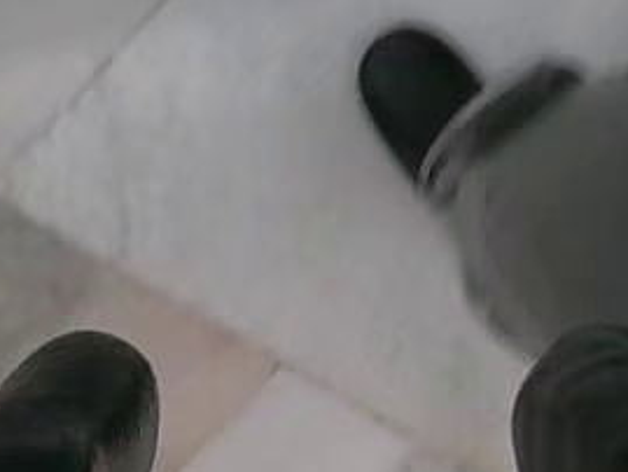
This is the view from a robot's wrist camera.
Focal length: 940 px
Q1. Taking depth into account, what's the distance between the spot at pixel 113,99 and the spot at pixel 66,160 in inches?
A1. Going straight from the spot at pixel 113,99 to the spot at pixel 66,160 covers 1.9 inches.

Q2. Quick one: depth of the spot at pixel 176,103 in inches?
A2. The spot at pixel 176,103 has a depth from the camera of 23.0 inches.

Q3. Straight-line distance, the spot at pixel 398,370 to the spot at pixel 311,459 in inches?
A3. In the real scene, the spot at pixel 398,370 and the spot at pixel 311,459 are separated by 3.4 inches, point to point.

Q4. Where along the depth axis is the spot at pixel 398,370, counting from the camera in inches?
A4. In this image, the depth of the spot at pixel 398,370 is roughly 24.3 inches.

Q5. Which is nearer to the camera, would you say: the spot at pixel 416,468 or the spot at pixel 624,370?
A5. Of the spot at pixel 624,370 and the spot at pixel 416,468, the one nearer the lens is the spot at pixel 624,370.

